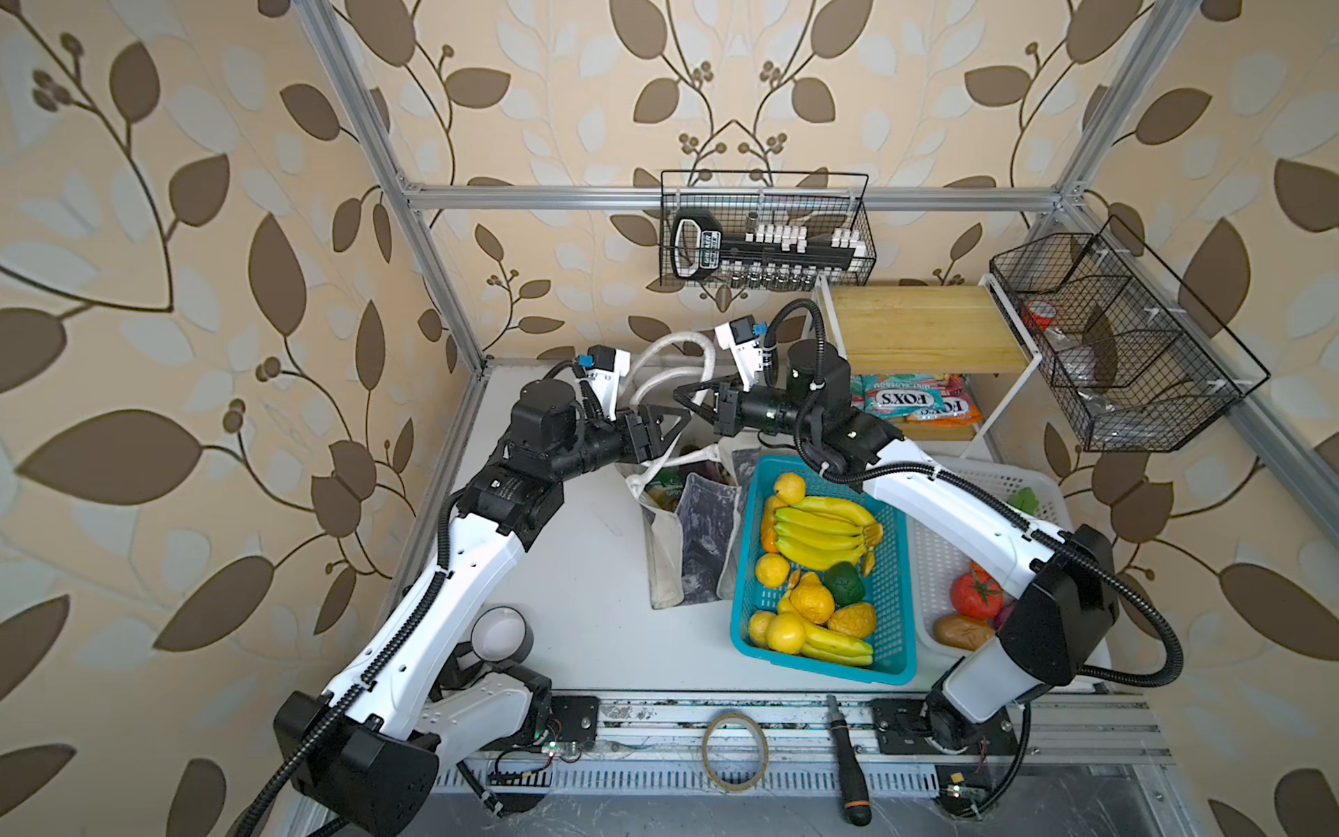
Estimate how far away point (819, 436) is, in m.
0.595
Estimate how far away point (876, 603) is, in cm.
84.8
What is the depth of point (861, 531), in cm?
88.4
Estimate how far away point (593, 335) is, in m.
1.197
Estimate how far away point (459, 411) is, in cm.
120.6
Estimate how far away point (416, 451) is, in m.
1.008
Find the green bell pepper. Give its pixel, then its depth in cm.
(844, 579), 83.3 cm
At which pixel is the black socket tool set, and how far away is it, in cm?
(772, 257), 84.9 cm
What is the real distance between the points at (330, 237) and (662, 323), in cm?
63.0
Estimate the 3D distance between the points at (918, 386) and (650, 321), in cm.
58.7
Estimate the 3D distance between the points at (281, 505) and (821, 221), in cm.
96.6
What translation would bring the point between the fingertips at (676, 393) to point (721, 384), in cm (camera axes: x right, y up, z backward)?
5.8, 0.8, 5.3
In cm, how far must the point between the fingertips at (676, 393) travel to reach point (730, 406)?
10.3
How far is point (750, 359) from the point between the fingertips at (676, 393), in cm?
11.7
